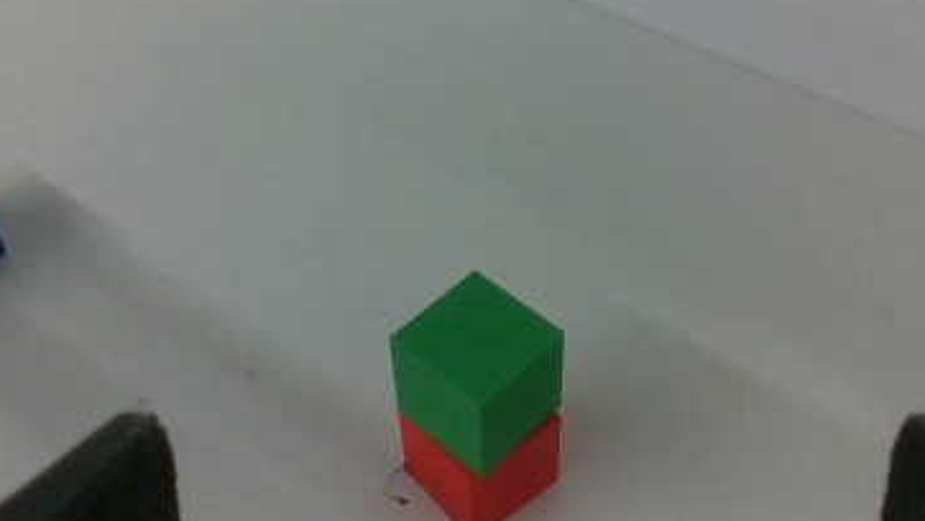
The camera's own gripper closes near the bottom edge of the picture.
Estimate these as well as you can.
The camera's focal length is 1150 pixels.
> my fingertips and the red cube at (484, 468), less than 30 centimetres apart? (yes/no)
No.
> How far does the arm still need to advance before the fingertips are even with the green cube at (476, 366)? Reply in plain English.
The remaining forward travel before the fingers are even with the green cube at (476, 366) is 292 millimetres.
